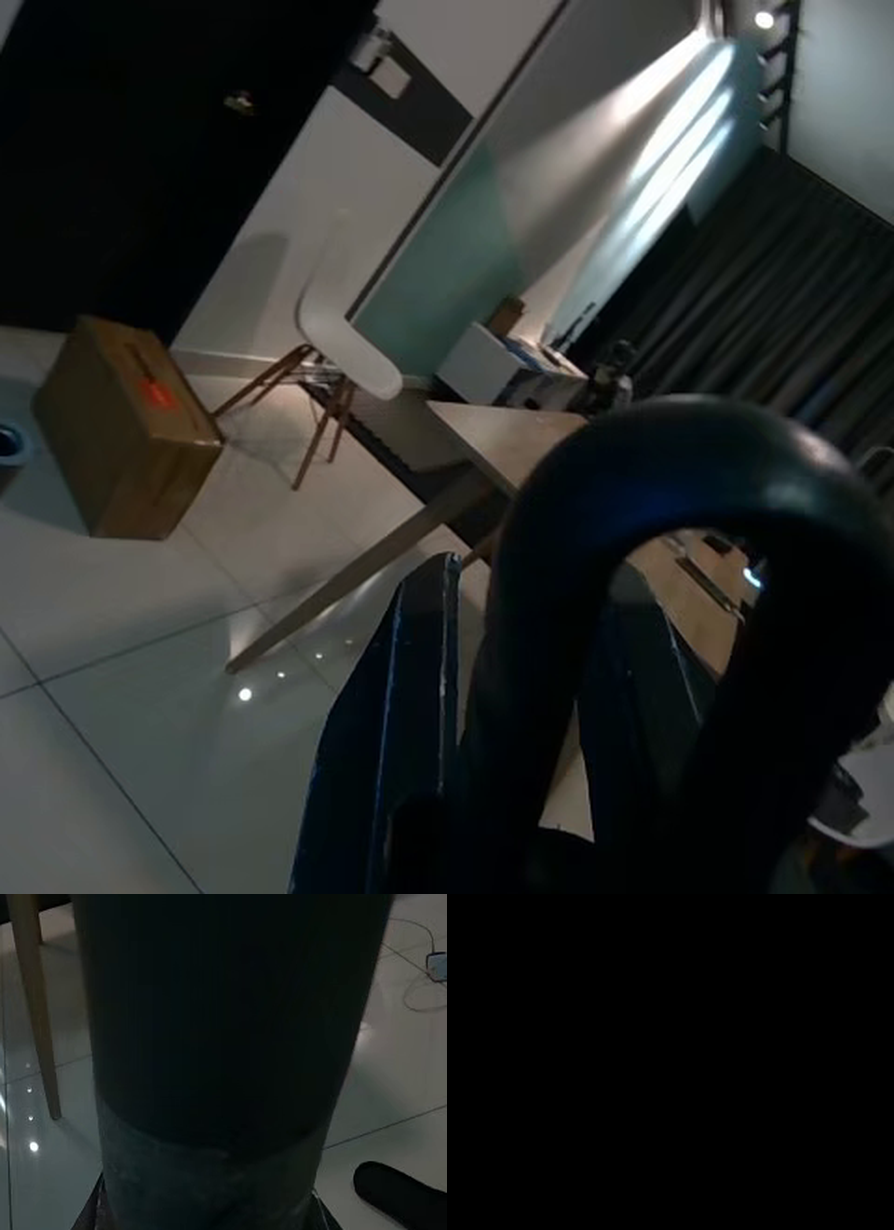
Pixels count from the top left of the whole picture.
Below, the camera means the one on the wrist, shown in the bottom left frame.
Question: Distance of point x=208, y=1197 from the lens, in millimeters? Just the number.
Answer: 56

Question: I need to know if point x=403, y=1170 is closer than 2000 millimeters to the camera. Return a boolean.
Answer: true

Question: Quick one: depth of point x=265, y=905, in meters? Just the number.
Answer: 0.047

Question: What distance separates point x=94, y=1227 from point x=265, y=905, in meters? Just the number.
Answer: 0.051

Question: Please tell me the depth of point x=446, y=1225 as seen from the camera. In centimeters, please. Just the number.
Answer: 89.2

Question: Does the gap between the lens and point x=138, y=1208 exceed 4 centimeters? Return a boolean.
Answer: true

